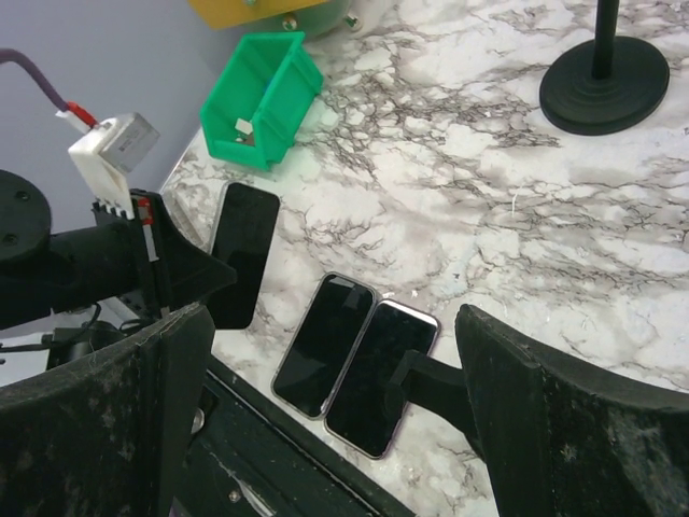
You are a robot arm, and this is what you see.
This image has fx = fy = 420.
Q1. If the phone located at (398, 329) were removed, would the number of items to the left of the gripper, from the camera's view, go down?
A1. no

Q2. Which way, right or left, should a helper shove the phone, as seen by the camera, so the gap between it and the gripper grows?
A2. right

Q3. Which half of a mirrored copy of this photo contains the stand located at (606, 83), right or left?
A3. left

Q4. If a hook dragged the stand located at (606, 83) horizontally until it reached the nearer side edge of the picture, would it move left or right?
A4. right

